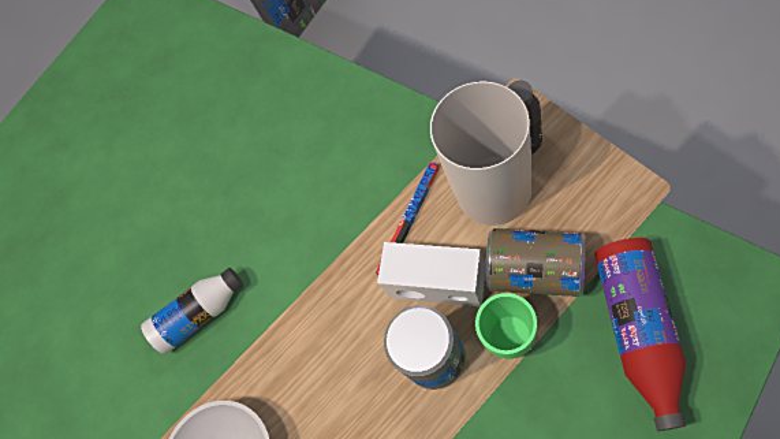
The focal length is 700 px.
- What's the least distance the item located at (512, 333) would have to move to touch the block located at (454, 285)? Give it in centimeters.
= 1.7
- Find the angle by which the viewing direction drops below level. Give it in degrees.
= 65
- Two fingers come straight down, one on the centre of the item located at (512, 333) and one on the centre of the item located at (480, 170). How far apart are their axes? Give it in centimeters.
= 19.0
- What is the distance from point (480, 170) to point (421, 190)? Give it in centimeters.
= 19.3
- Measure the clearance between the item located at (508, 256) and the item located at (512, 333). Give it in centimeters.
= 1.4
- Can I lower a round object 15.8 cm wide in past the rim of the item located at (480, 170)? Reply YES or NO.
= NO
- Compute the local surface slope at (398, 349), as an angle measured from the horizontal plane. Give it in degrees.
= 0
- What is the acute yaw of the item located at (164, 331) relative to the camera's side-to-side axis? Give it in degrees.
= 36
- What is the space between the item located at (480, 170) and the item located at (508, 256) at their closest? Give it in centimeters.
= 1.8
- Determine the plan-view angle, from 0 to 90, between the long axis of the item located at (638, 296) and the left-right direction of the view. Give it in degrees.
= 83
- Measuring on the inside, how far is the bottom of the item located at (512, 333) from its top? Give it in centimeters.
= 6.6
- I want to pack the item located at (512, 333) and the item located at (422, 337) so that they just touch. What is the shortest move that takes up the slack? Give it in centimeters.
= 2.3
